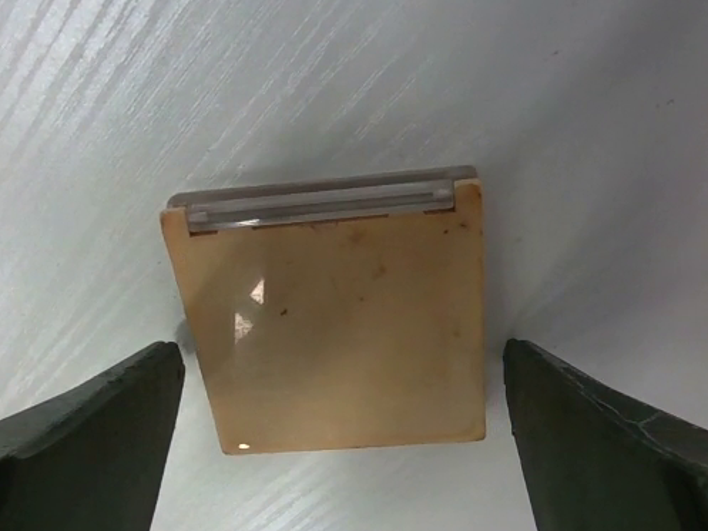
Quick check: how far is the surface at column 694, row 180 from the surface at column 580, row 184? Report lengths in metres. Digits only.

0.024

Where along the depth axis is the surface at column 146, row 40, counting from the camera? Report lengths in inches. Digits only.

4.8

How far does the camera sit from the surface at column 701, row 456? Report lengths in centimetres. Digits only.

7.8

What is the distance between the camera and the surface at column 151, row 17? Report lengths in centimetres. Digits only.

12.1

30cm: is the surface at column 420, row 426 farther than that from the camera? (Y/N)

N.

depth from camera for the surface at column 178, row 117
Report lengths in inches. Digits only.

5.1

